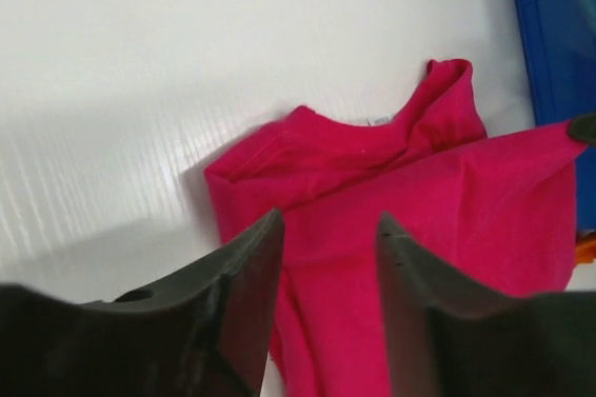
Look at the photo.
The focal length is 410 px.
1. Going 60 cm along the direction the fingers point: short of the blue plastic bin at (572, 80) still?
no
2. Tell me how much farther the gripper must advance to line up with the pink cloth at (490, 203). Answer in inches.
Around 3.5 in forward.
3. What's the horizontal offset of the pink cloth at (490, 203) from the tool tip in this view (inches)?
Something like 4.5 in to the right.
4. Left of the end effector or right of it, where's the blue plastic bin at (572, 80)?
Right, no doubt.
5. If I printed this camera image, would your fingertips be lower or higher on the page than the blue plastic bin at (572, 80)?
The fingertips are lower in the camera image.
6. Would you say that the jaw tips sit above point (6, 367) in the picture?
Yes.
